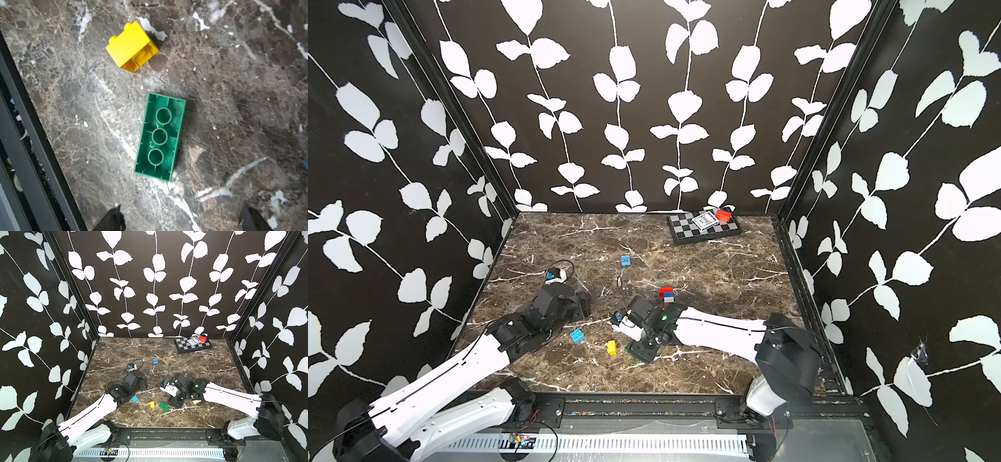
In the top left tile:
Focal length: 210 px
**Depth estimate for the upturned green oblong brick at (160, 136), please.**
172 millimeters.

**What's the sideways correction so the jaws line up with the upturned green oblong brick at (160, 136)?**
Left by 18 millimeters.

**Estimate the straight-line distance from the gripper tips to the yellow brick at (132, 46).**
115 millimeters.

